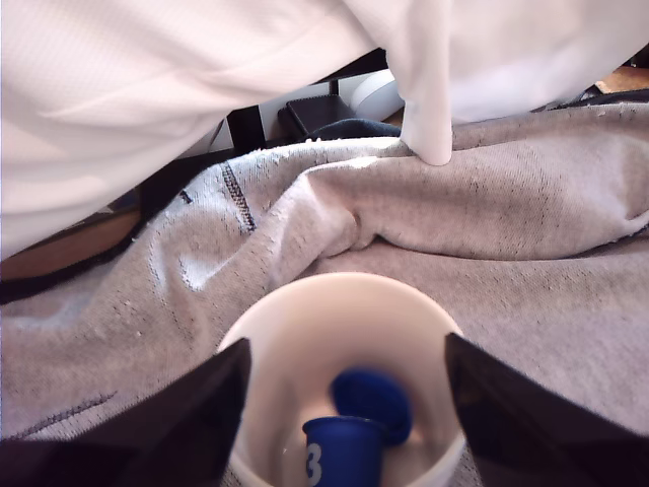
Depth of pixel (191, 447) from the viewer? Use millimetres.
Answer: around 94 mm
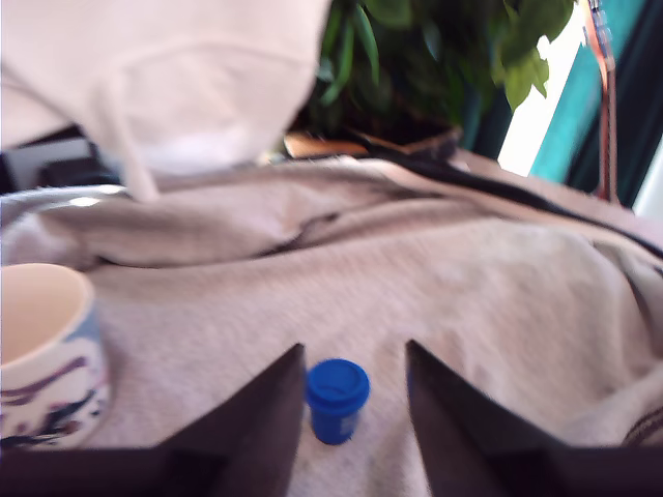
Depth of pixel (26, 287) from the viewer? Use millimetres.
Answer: around 284 mm
